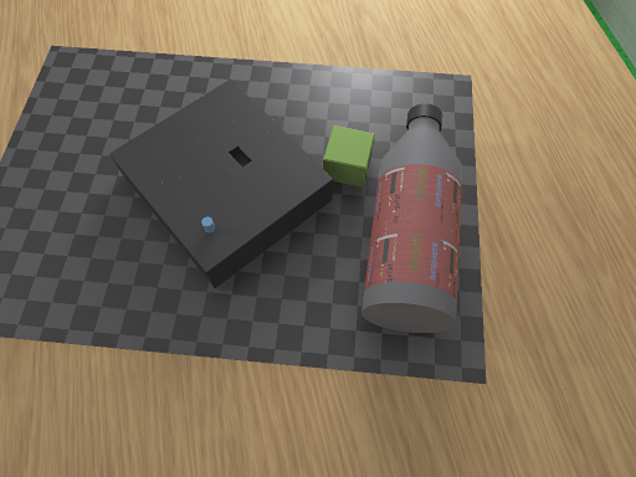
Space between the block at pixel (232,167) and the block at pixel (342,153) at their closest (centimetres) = 0.8 centimeters
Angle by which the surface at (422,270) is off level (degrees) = 5°
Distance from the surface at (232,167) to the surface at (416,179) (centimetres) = 14.9 centimeters
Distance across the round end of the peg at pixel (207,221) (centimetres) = 0.8 centimeters
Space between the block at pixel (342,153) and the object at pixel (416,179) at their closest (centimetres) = 1.0 centimeters
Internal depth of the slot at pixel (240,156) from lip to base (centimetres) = 1.1 centimeters
